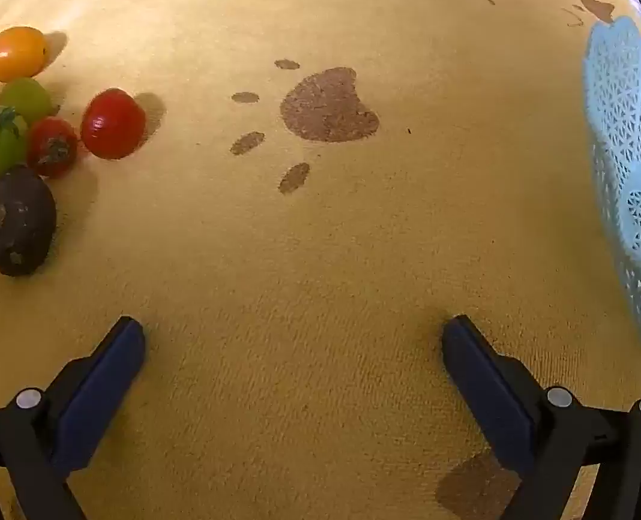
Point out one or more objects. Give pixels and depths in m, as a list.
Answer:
- yellow paw-print towel [324, 244]: 0.119 m

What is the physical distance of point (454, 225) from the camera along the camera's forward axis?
4.83 inches

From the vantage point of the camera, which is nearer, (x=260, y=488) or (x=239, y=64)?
(x=260, y=488)

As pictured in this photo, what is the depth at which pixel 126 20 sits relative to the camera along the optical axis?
0.518 feet

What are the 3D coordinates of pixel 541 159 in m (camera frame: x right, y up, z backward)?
(0.097, 0.040, -0.135)

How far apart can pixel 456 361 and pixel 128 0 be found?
255mm

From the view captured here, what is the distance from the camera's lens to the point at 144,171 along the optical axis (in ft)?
0.419

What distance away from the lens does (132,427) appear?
9.3 cm

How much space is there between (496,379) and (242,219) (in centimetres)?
9.2

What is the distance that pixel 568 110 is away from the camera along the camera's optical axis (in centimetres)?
14.6

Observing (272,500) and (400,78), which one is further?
(400,78)

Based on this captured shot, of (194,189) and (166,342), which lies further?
(194,189)

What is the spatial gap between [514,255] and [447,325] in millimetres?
40

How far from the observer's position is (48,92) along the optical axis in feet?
0.453

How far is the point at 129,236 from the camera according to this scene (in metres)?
0.118

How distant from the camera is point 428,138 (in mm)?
135

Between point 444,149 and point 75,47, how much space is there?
0.203m

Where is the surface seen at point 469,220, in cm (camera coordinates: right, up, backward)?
(5.3, 1.3, -12.4)
